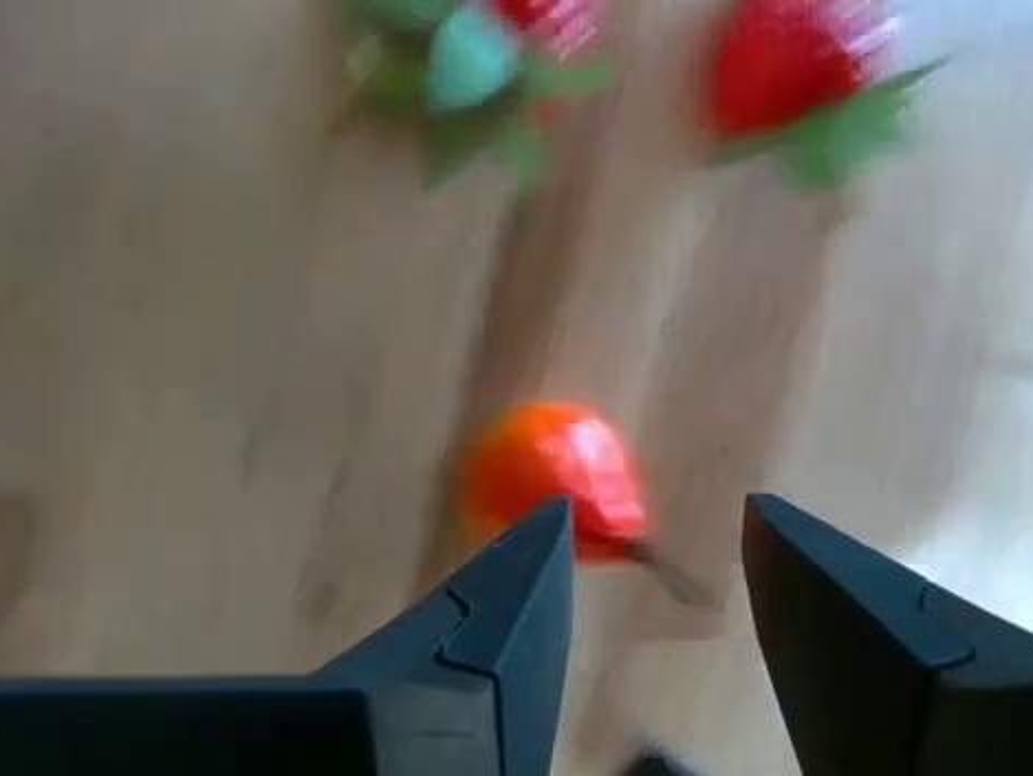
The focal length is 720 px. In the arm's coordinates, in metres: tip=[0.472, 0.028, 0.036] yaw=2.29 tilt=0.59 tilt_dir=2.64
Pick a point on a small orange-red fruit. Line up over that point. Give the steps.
Small orange-red fruit: at (547, 472)
Spot straight below the gripper: (618, 492)
Error right in the picture ≈ -0.011 m
Error up in the picture ≈ 0.004 m
Picture right, in the arm's axes = (cos(yaw), sin(yaw)) = (cos(2.29), sin(2.29)) = (-0.659, 0.752)
Picture up, in the arm's axes = (-sin(yaw), cos(yaw)) = (-0.752, -0.659)
Move = error right × picture right + error up × picture up = -0.011 × (-0.659, 0.752) + 0.004 × (-0.752, -0.659) = (0.004, -0.011) m
Goal = tip + move = (0.472, 0.028) + (0.004, -0.011) = (0.476, 0.017) m
Length of the move = √(0.004² + (-0.011)²) = 0.012 m
Lined up already (within 0.02 m)? 0.012 < 0.02, so yes
